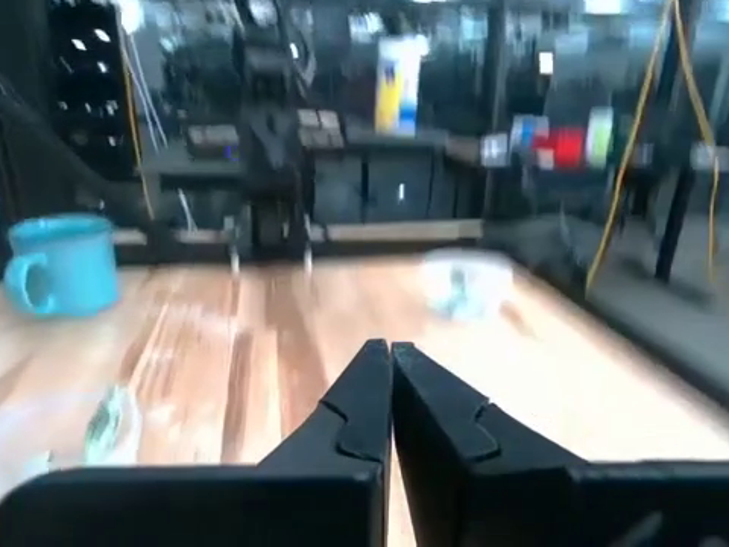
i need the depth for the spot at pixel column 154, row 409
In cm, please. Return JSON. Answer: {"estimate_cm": 39.7}
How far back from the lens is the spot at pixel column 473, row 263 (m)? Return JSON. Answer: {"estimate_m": 0.616}
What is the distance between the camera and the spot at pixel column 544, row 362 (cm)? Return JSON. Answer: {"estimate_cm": 49.3}
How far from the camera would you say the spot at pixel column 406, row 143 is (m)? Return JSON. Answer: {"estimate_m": 1.306}
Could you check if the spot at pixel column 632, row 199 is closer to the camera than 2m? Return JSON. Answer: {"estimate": false}
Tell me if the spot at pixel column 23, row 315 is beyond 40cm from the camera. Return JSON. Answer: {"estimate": true}
